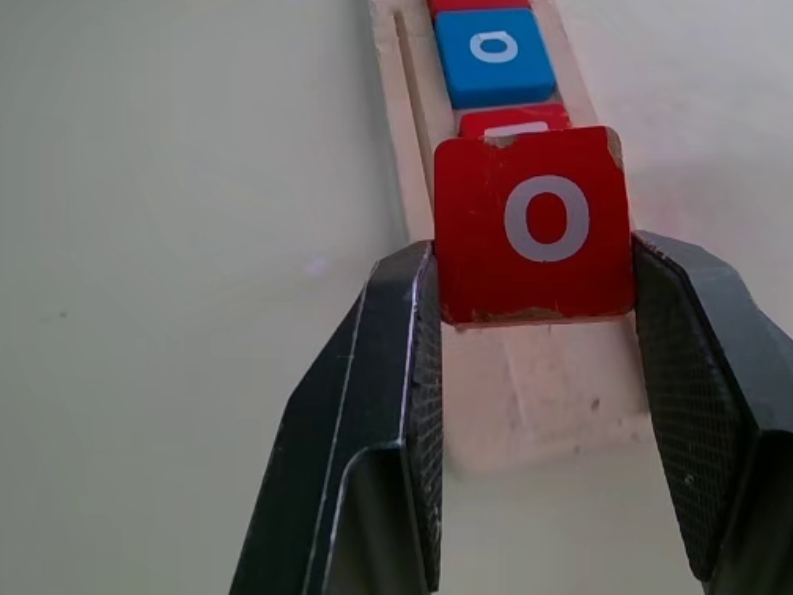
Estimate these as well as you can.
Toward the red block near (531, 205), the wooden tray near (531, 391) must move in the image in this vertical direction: up.
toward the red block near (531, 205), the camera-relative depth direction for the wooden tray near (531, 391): closer
